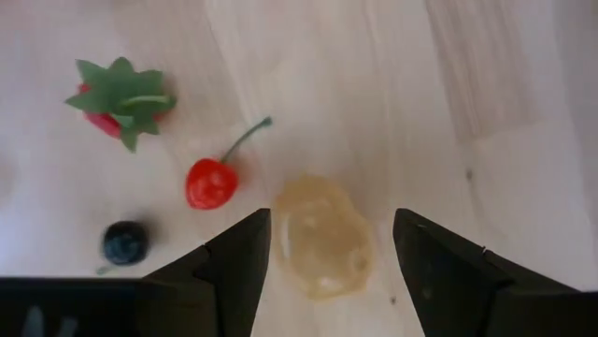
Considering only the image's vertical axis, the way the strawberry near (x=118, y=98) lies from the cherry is up.
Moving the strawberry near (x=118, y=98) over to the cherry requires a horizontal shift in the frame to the right.
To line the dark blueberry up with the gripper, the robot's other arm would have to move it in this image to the right.
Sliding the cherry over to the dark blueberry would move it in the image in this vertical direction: down.
